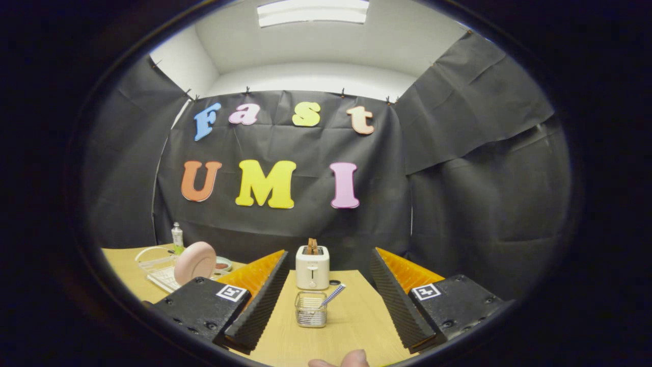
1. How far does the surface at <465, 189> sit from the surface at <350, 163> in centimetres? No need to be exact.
67 cm
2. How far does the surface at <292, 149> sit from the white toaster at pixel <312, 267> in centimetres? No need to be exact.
75 cm
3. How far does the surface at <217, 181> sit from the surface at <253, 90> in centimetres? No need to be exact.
93 cm
